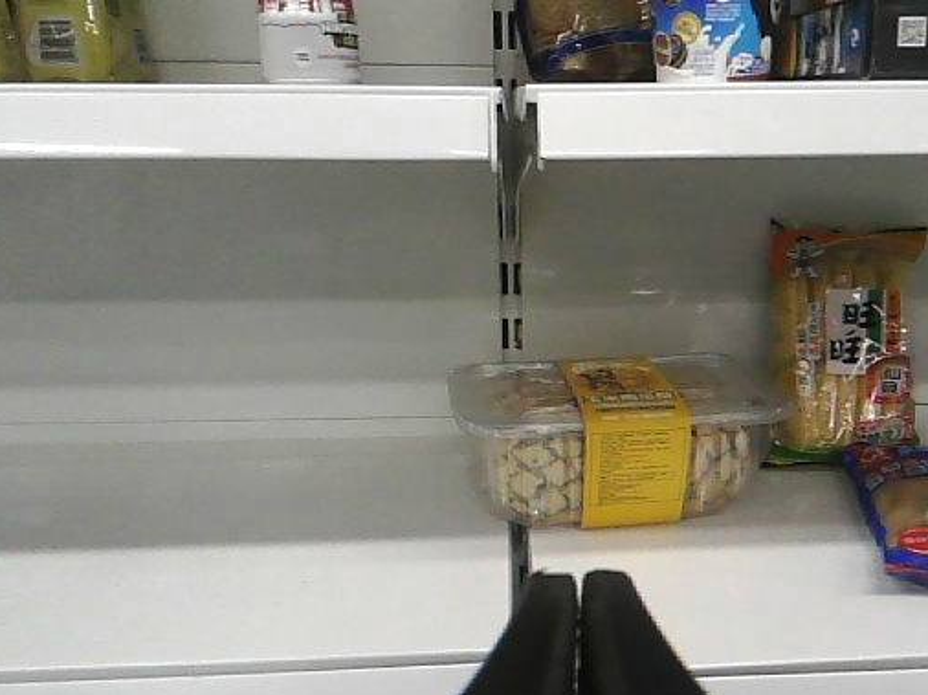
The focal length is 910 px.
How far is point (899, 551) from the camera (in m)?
0.554
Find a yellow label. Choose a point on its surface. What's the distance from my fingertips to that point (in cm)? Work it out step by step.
Where the fingertips would meet: pixel (577, 638), depth ≈ 12.0 cm
Yellow label: pixel (637, 417), depth ≈ 60.2 cm
Ahead = object depth - fingertip depth = 60.2 - 12.0 = 48.2 cm
Right of the fingertips ≈ 4.0 cm
Down from the fingertips ≈ -2.6 cm
Straight-line distance = sqrt(ahead^2 + right^2 + down^2) = sqrt(48.2^2 + 4.0^2 + (-2.6)^2) = 48.4 cm
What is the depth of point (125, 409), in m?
0.797
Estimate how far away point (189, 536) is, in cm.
63.8
